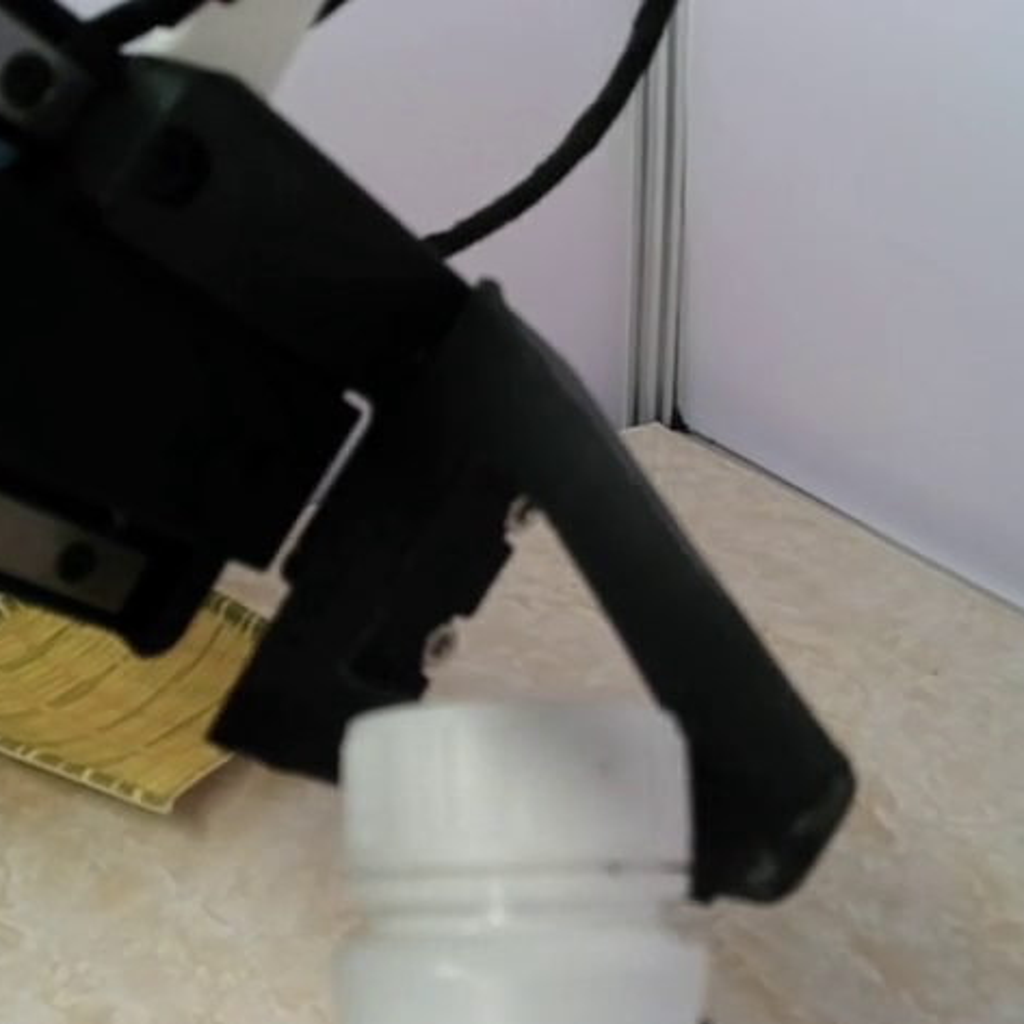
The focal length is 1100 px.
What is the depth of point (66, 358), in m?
0.112
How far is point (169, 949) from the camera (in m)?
0.426
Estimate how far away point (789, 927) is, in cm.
43.2
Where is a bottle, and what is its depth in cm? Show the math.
Location: (520, 828)
Endpoints: (349, 870), (685, 870)
Size in the image = 685 - 349 = 336 px
Physical size ≈ 2.6 cm
Distance from the camera = focal length * physical size / size in the image = 1100 * 2.6 / 336 = 8.5 cm
